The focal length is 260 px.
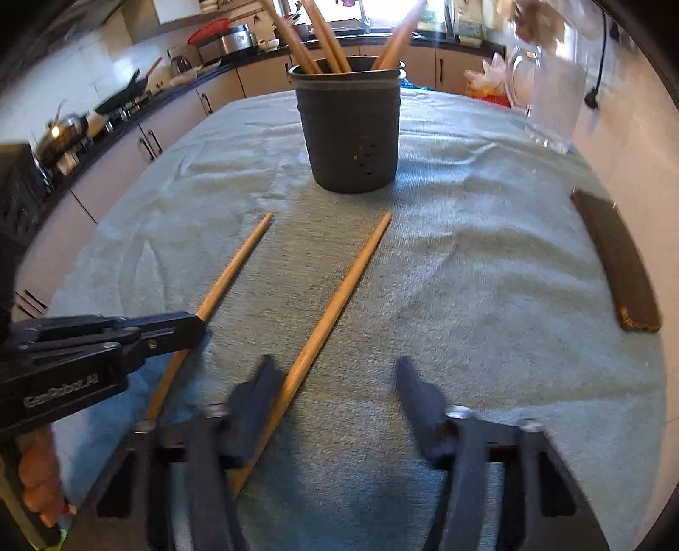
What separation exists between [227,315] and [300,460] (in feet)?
0.317

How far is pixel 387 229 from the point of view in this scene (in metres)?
0.174

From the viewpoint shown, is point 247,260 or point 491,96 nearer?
point 247,260

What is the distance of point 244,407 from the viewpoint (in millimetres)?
78

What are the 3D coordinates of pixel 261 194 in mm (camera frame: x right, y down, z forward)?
(-65, -87, 214)

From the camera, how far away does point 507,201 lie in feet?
0.584

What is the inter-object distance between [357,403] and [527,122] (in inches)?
17.38

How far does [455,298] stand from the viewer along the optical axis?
0.141m

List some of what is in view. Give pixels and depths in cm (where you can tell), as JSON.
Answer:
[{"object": "glass mug", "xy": [552, 106]}, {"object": "held chopstick", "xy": [234, 271], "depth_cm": 17.0}, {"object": "holder", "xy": [350, 127], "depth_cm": 14.8}]

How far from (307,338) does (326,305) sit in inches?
0.87

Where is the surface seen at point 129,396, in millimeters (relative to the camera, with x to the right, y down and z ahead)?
(-143, 73, 129)

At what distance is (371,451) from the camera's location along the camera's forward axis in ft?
0.345

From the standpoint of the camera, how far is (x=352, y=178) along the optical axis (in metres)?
0.186

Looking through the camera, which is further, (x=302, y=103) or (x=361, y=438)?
(x=302, y=103)

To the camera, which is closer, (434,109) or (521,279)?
(521,279)

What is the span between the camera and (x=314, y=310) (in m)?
0.148

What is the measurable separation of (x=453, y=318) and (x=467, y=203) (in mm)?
104

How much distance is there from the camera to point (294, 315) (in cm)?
14.7
